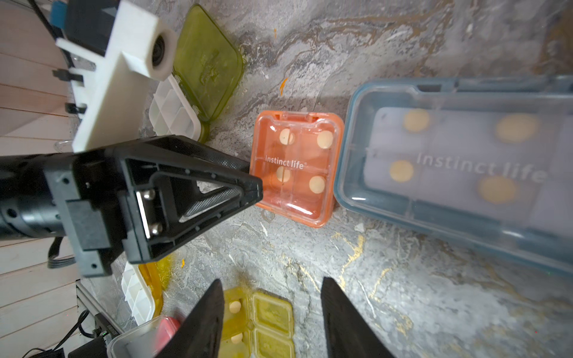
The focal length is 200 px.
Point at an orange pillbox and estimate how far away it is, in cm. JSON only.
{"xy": [297, 140], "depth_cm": 13.9}
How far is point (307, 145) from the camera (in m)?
0.134
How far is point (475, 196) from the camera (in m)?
0.102
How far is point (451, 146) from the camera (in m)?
0.106
